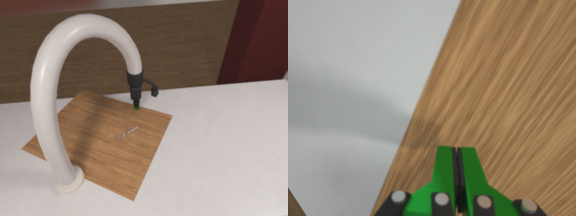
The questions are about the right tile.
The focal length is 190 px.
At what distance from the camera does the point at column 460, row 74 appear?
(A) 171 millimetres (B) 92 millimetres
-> B
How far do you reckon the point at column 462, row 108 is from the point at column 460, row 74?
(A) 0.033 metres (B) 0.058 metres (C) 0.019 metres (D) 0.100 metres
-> C
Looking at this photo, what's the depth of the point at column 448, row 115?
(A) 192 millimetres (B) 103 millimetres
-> B
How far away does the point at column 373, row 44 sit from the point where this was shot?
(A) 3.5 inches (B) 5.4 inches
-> A
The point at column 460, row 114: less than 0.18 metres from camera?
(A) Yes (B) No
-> A
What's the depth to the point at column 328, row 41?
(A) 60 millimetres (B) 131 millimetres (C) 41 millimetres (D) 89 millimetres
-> D
